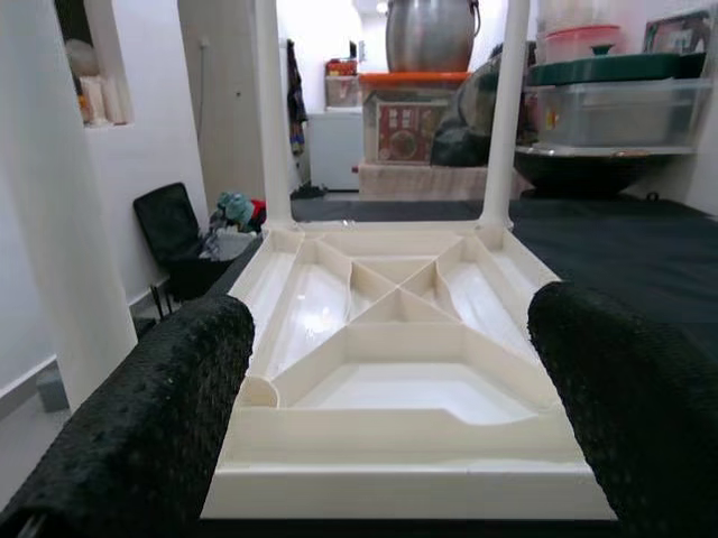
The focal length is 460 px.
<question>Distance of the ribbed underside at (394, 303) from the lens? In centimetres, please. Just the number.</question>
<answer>43.6</answer>
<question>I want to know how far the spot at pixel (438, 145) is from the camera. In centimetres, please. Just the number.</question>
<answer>131.7</answer>
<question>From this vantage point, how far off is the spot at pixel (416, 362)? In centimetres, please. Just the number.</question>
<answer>37.4</answer>
